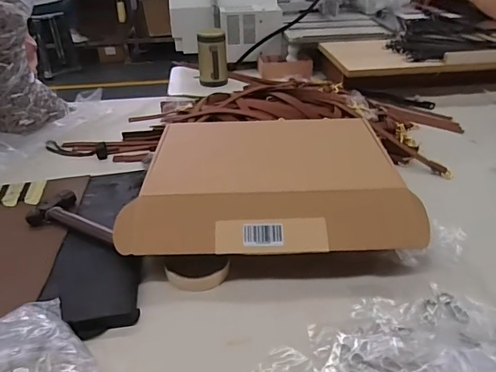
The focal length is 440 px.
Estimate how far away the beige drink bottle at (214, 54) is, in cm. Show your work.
Opposite edges: (211, 28), (214, 87)
Actual size ≈ 17.6 cm
Apparent size = sqrt((214 - 211)^2 + (87 - 28)^2) = 59 px
Depth = focal length * actual size / apparent size = 440 * 17.6 / 59 = 131.3 cm
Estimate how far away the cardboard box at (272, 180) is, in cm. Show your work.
Opposite edges: (113, 225), (428, 217)
Actual size ≈ 46.2 cm
Apparent size = sqrt((428 - 113)^2 + (225 - 217)^2) = 315 px
Depth = focal length * actual size / apparent size = 440 * 46.2 / 315 = 64.5 cm
